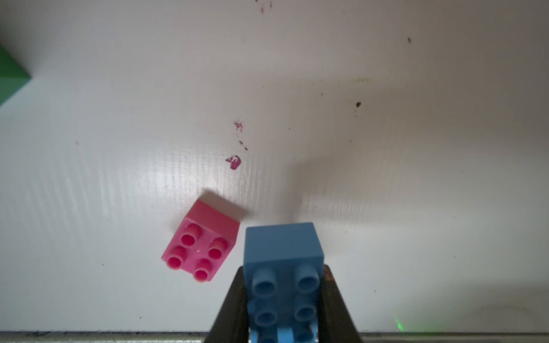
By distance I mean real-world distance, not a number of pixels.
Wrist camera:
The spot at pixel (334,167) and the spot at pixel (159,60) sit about 115 mm from each other.
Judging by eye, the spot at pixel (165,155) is 119 mm from the camera.
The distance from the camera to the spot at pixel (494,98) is 124 mm.
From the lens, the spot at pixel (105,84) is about 105 mm away.
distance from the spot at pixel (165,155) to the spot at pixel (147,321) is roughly 123 mm
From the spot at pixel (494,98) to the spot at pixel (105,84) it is 232 mm.
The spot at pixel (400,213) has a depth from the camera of 144 mm.
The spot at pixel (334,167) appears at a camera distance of 130 mm.
